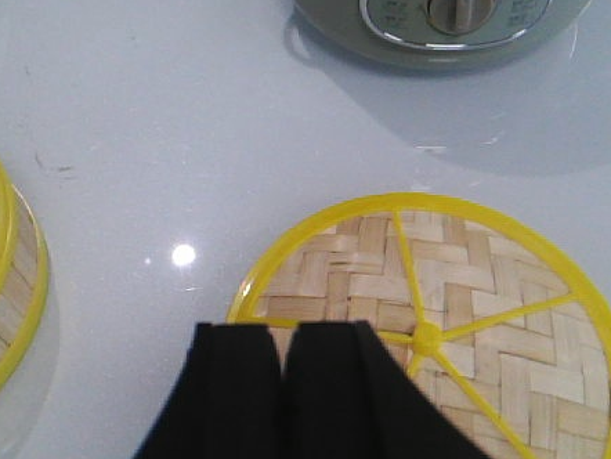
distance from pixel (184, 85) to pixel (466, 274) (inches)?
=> About 10.3 in apart.
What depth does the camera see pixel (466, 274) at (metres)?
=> Depth: 0.389 m.
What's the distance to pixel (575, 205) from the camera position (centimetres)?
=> About 45.1 cm from the camera.
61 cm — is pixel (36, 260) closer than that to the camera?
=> yes
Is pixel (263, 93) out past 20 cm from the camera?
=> yes
